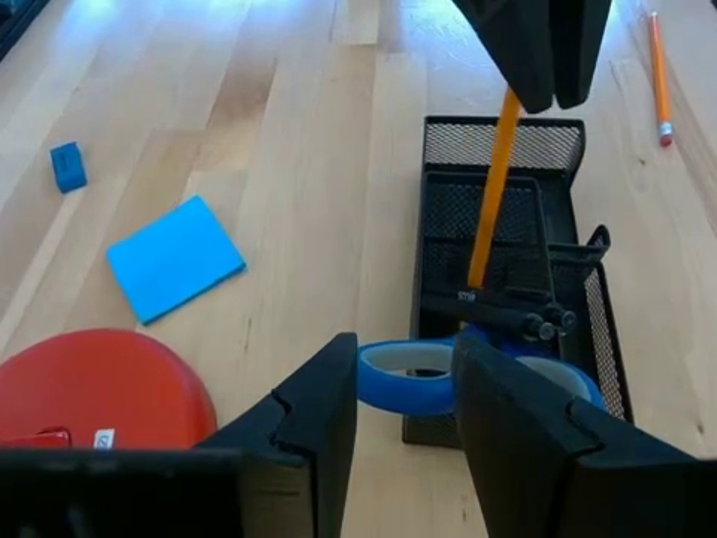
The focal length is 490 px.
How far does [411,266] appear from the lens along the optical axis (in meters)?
0.326

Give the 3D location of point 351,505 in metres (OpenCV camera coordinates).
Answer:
(-0.004, 0.120, 0.242)

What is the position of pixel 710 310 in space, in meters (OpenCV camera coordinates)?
(0.216, 0.025, 0.296)

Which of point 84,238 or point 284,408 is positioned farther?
point 84,238

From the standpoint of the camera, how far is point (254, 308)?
31.2cm

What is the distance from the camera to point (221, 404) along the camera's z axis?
10.90 inches

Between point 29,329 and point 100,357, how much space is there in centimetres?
8.1

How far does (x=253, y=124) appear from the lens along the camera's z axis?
0.417 meters

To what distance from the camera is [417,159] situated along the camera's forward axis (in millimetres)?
383

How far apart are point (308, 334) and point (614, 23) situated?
43.7cm

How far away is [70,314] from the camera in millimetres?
316

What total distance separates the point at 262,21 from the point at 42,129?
24.2 cm

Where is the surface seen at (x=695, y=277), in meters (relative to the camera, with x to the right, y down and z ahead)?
(0.216, 0.005, 0.310)

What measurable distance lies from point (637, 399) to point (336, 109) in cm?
31.3

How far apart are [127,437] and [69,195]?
0.229 meters

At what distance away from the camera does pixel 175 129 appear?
1.371 feet

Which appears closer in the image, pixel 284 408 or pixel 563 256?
pixel 284 408

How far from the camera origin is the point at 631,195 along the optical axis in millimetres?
351

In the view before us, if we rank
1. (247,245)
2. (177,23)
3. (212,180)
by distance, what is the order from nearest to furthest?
1. (247,245)
2. (212,180)
3. (177,23)

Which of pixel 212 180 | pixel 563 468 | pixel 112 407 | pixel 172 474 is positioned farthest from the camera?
pixel 212 180

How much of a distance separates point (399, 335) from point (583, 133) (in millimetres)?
179

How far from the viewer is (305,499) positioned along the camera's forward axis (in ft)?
0.179

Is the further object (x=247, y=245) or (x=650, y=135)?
(x=650, y=135)
